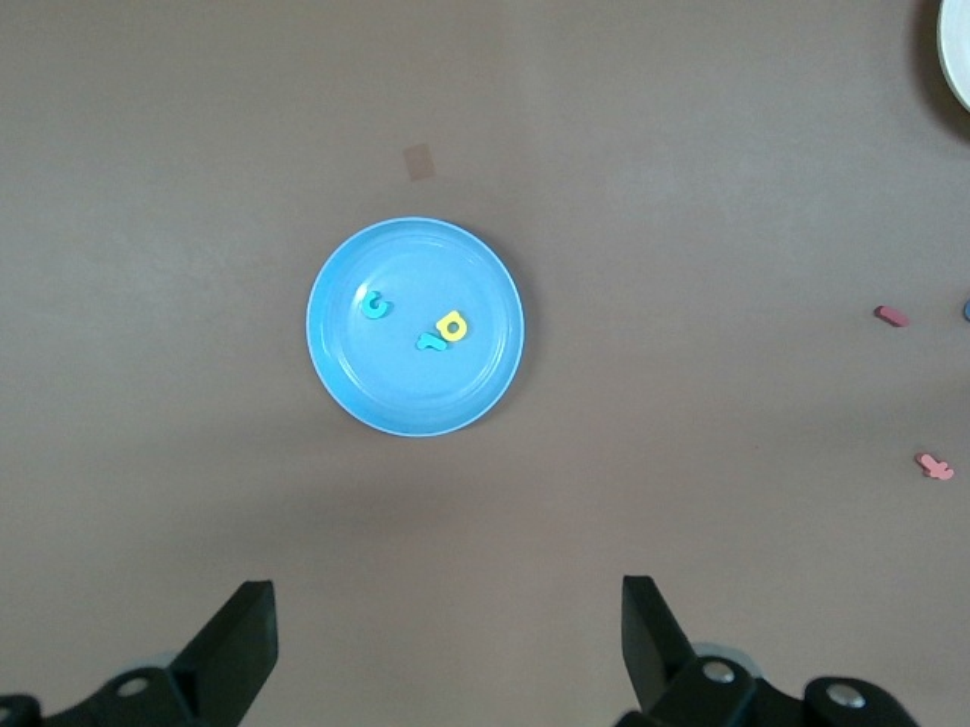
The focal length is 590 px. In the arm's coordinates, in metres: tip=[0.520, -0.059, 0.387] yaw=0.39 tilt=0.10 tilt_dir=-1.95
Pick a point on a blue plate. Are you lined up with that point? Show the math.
Blue plate: at (416, 321)
Where the gripper would land: (507, 372)
Error right in the image ≈ -0.085 m
Error up in the image ≈ 0.046 m
Image right, in the arm's axes = (cos(yaw), sin(yaw)) = (cos(0.39), sin(0.39)) = (0.925, 0.380)
Image up, in the arm's axes = (-sin(yaw), cos(yaw)) = (-0.380, 0.925)
Move = error right × image right + error up × image up = -0.085 × (0.925, 0.380) + 0.046 × (-0.380, 0.925) = (-0.096, 0.010) m
Goal = tip + move = (0.520, -0.059) + (-0.096, 0.010) = (0.424, -0.049) m
Distance to move = √((-0.096)² + 0.010²) = 0.097 m
Lined up (within 0.02 m)? 0.097 ≥ 0.02, so no
